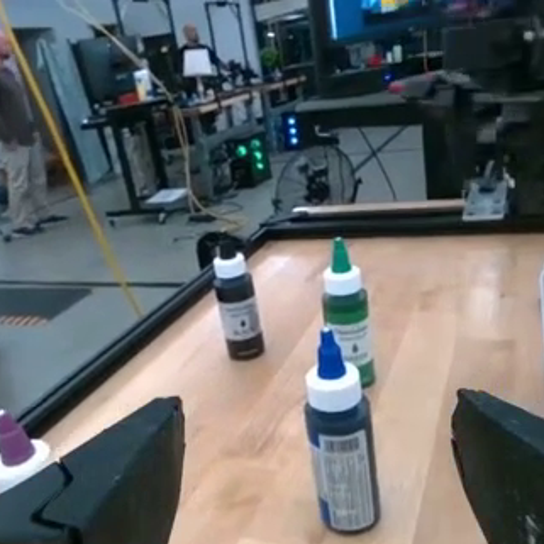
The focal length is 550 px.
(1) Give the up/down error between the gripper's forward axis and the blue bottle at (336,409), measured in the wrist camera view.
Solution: 84 mm down
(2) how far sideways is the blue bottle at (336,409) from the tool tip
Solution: 26 mm right
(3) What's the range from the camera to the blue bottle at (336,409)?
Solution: 275 mm
